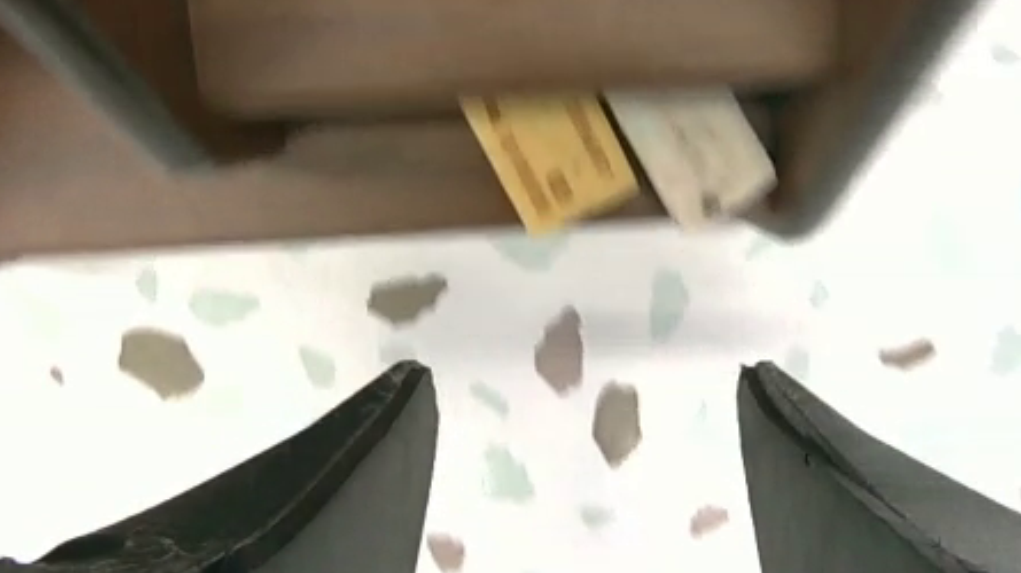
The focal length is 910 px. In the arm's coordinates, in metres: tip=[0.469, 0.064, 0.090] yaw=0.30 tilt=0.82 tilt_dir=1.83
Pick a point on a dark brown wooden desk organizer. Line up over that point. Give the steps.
Dark brown wooden desk organizer: pixel (219, 53)
Going straight down, the gripper lands at: (574, 331)
Error right in the picture ≈ -0.051 m
Error up in the picture ≈ 0.050 m
Picture right, in the arm's axes = (cos(yaw), sin(yaw)) = (cos(0.30), sin(0.30)) = (0.955, 0.296)
Picture up, in the arm's axes = (-sin(yaw), cos(yaw)) = (-0.296, 0.955)
Move = error right · picture right + error up · picture up = -0.051 · (0.955, 0.296) + 0.050 · (-0.296, 0.955) = (-0.064, 0.033) m
Target = tip + move = (0.469, 0.064) + (-0.064, 0.033) = (0.405, 0.097) m
Length of the move = √((-0.064)² + 0.033²) = 0.072 m
Lined up before the move (within 0.02 m)? 0.072 ≥ 0.02, so no
